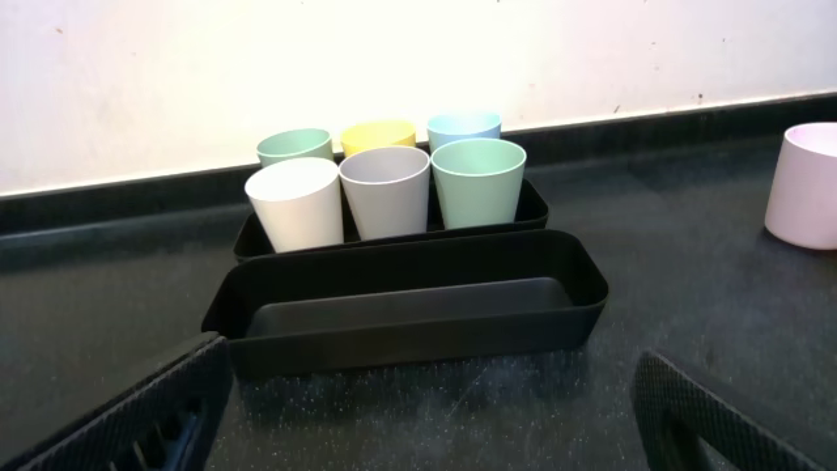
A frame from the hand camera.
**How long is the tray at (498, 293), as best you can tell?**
10.5 inches

